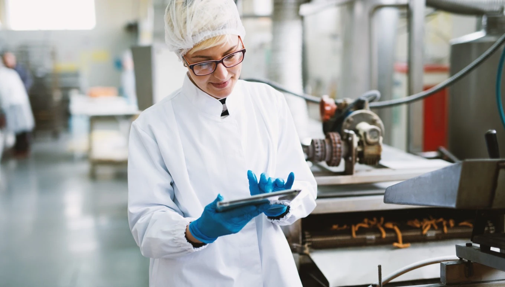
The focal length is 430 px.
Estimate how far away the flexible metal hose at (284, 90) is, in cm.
208.8
